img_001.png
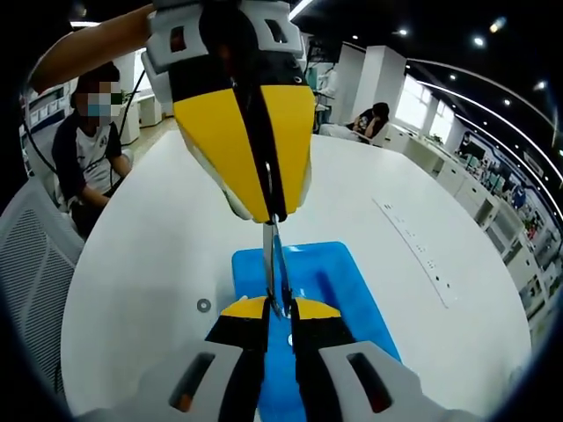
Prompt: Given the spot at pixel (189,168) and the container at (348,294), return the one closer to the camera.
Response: Pretty sure it's the container at (348,294).

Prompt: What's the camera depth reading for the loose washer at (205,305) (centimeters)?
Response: Close to 16.9cm.

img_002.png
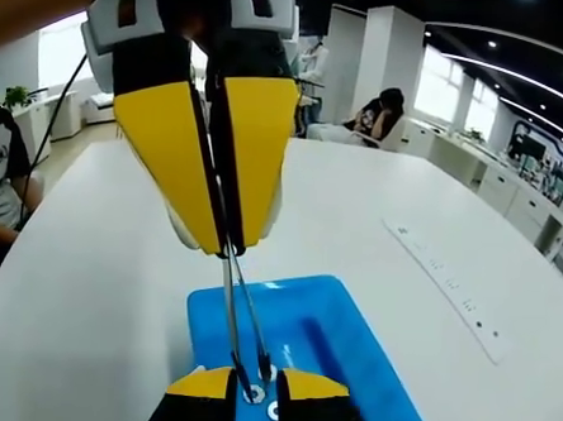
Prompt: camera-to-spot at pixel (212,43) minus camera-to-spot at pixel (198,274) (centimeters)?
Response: Roughly -19.0cm.

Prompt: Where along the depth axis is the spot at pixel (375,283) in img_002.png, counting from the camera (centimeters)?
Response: Depth: 29.2cm.

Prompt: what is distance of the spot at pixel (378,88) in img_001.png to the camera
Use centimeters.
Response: It's about 294.0cm away.

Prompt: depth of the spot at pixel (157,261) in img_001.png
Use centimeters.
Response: About 19.3cm from the camera.

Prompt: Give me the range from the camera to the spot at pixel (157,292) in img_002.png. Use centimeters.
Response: About 22.8cm.

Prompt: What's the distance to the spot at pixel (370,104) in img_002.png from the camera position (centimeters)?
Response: Depth: 221.7cm.

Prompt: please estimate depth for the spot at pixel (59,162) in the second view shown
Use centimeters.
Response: 225.2cm.

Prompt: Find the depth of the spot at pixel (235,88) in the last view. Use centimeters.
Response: 6.8cm.

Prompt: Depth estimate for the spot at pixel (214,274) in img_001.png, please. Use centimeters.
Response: That's 20.0cm.

